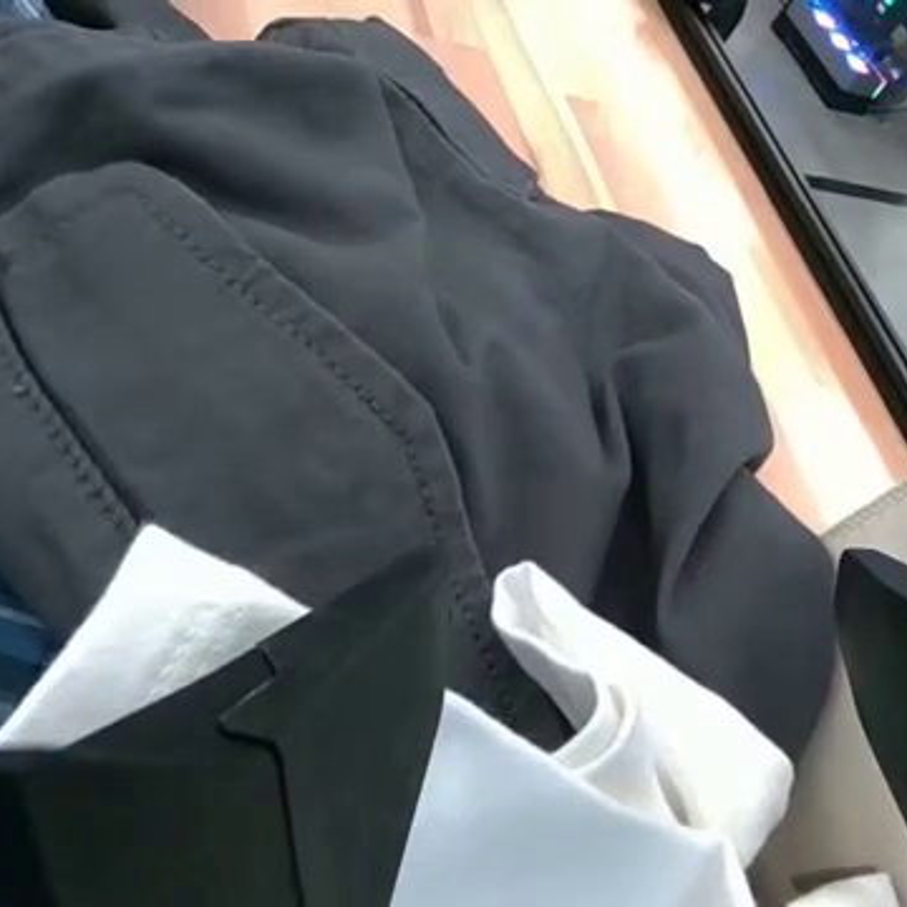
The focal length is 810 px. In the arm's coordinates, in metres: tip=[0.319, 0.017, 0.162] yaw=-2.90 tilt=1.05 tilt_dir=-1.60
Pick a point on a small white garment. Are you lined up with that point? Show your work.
Small white garment: at (603, 731)
Where the gripper would land if it went straight down: (542, 684)
Error right in the picture ≈ 0.006 m
Error up in the picture ≈ -0.011 m
Picture right, in the arm's axes = (cos(yaw), sin(yaw)) = (cos(-2.90), sin(-2.90)) = (-0.971, -0.239)
Picture up, in the arm's axes = (-sin(yaw), cos(yaw)) = (0.239, -0.971)
Move = error right × picture right + error up × picture up = 0.006 × (-0.971, -0.239) + (-0.011) × (0.239, -0.971) = (-0.008, 0.009) m
New position = tip + move = (0.319, 0.017) + (-0.008, 0.009) = (0.311, 0.026) m
Distance to move = √((-0.008)² + 0.009²) = 0.012 m
Lined up (within 0.02 m)? 0.012 < 0.02, so yes
